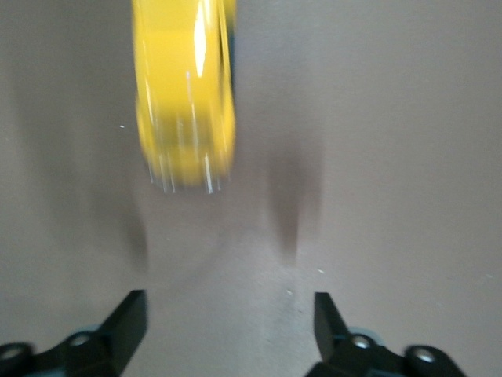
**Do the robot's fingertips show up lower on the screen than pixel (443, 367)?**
no

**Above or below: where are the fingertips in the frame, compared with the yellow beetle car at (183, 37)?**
below

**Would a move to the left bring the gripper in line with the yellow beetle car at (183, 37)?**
yes

